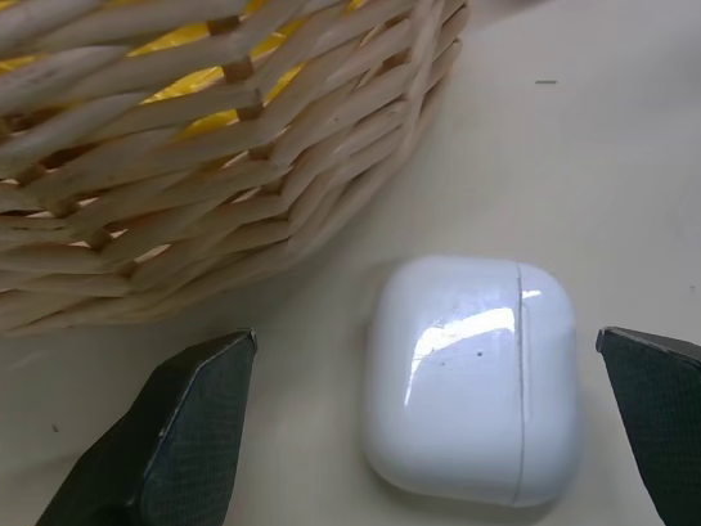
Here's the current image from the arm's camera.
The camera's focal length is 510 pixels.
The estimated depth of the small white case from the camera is 9.9 cm.
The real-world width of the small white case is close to 4.3 cm.
